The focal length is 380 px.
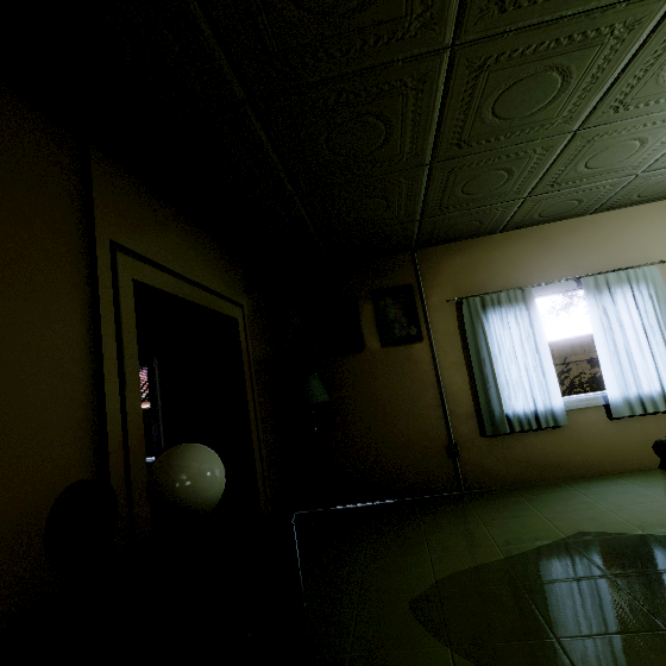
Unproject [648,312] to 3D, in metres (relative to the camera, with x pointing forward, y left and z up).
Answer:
(4.08, -3.40, 0.23)

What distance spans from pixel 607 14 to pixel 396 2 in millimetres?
1028

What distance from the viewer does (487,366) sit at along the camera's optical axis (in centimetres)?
427

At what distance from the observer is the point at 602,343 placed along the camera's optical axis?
412cm

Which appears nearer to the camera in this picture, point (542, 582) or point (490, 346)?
point (542, 582)

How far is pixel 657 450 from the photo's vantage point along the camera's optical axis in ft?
7.04

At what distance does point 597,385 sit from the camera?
27.9 feet

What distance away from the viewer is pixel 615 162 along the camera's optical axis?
3.15m

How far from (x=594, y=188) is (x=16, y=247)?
444 centimetres

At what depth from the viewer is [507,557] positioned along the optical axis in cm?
269

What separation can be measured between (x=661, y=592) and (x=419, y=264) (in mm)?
3417

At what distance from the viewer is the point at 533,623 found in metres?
1.99

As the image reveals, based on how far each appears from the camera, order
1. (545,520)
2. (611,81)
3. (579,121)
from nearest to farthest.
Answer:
(611,81) → (579,121) → (545,520)

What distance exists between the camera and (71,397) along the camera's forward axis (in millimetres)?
1639

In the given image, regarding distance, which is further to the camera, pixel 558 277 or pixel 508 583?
pixel 558 277

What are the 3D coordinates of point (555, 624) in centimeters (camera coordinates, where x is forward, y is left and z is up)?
(195, -113, -147)

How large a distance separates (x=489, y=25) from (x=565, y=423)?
3.81 m

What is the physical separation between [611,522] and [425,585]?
161 cm

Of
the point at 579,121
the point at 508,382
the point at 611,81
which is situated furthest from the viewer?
the point at 508,382

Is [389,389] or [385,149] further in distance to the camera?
[389,389]

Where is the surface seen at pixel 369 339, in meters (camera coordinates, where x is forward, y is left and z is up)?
(4.56, -0.44, -0.07)

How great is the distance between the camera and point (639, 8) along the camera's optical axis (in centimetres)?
170

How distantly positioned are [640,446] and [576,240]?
231cm
